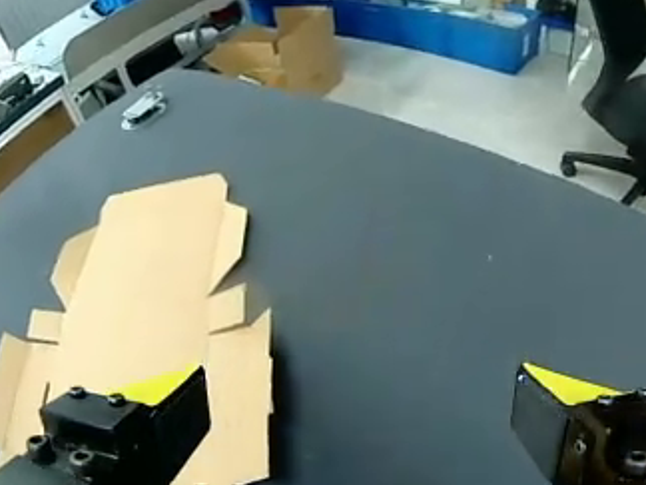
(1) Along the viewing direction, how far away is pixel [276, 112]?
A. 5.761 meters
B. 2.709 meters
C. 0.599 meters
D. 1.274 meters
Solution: C.
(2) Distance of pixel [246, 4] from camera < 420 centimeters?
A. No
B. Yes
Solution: B.
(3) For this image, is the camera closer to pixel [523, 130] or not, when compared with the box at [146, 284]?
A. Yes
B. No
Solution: B.
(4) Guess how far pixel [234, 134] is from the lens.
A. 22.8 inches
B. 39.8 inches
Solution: A.
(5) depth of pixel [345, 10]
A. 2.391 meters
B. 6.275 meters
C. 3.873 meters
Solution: A.
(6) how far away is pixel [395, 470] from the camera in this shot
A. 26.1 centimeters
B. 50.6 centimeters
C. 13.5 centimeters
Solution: A.
